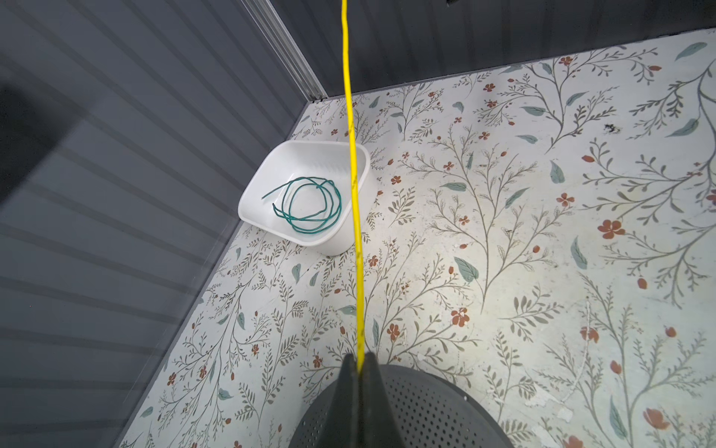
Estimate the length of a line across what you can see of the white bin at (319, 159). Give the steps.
Real span ≈ 17.6 cm
Edges: (295, 242), (298, 140)
Apparent span = √((298 - 295)² + (242 - 140)²) = 102 px
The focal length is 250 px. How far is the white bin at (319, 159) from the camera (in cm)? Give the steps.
Depth = focal length × real span / apparent span = 250 × 17.6 / 102 = 43.1 cm
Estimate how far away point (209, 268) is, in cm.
53.6
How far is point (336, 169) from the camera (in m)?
0.453
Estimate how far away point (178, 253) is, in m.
0.486
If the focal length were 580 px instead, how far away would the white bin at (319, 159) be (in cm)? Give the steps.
Depth = focal length × real span / apparent span = 580 × 17.6 / 102 = 100.1 cm
